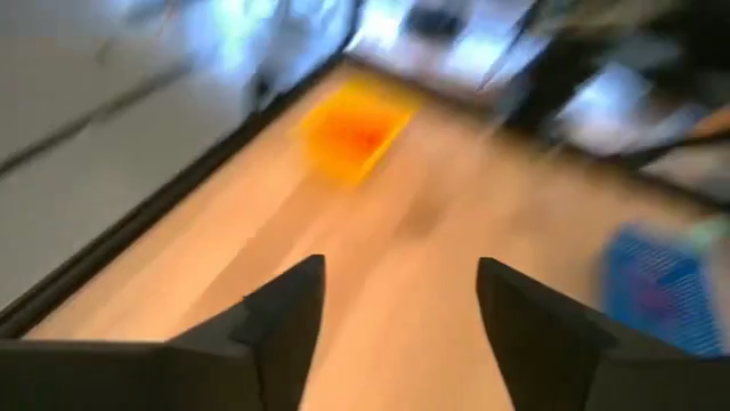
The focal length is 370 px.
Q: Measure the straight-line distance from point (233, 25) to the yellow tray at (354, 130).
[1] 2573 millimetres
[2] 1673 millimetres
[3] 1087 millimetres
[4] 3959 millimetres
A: [1] 2573 millimetres
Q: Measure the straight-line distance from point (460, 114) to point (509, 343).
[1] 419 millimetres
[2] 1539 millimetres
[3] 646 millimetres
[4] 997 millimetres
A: [3] 646 millimetres
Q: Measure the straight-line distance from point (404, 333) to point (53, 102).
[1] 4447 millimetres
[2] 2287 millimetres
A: [2] 2287 millimetres
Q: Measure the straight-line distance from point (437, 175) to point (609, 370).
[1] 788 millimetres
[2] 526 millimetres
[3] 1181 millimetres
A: [2] 526 millimetres
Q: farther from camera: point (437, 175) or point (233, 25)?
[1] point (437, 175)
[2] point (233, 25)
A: [2] point (233, 25)
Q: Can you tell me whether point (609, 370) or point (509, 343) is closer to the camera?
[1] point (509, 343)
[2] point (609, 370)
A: [2] point (609, 370)
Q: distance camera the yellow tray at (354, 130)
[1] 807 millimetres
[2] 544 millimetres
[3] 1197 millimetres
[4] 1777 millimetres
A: [2] 544 millimetres
